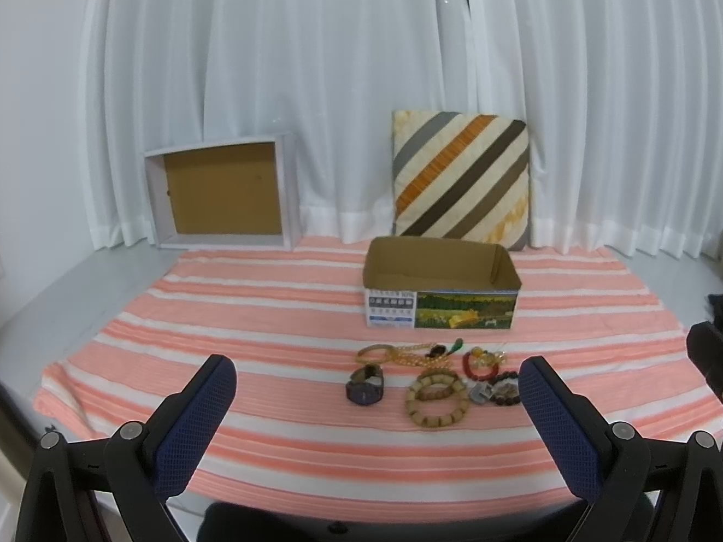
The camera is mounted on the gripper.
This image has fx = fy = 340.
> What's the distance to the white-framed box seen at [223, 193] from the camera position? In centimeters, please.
93.4 cm
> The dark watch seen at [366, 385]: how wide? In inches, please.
2.1 in
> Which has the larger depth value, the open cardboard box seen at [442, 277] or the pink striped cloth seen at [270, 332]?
the open cardboard box
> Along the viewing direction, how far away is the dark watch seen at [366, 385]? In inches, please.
16.8 in
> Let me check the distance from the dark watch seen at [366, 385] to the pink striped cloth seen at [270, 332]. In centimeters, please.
23.9 cm
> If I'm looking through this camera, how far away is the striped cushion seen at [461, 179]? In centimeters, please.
84.5 cm
